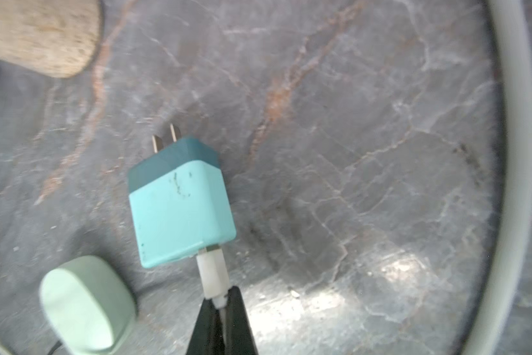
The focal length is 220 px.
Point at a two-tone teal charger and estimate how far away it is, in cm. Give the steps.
Pixel: (182, 218)
Edge pixels: (164, 148), (190, 255)
Apparent span = sqrt((190 - 164)^2 + (255 - 148)^2) = 110 px
True span ≈ 4.5 cm
Depth = focal length * true span / apparent span = 220 * 4.5 / 110 = 9.0 cm
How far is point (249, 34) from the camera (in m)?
0.13
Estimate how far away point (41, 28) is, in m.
0.13
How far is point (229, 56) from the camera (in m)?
0.13
